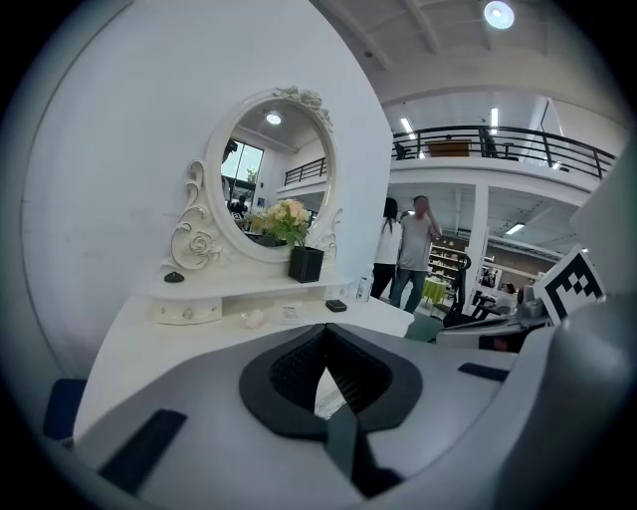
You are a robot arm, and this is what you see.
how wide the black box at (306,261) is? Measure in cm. I'd put it at 11.8 cm.
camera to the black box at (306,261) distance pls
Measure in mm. 509 mm, roughly.
